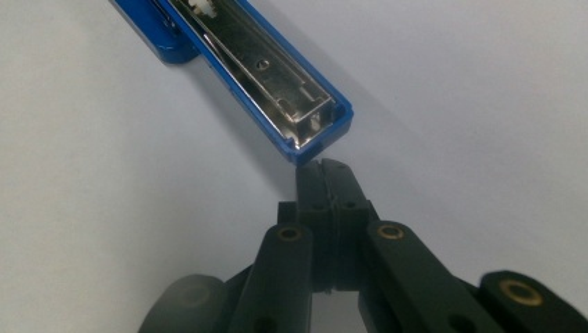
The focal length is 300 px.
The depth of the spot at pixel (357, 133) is 12.9 cm.
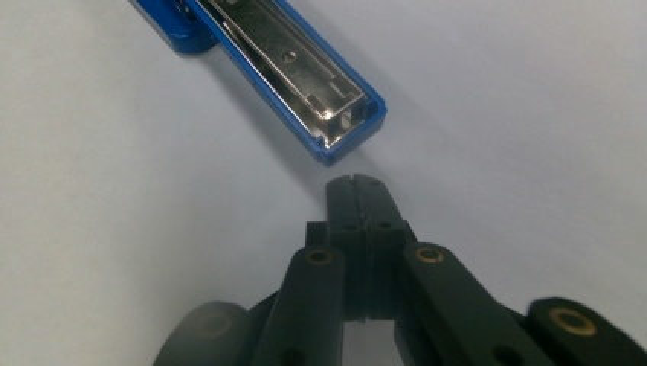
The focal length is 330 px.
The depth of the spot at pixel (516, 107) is 12.9 cm.
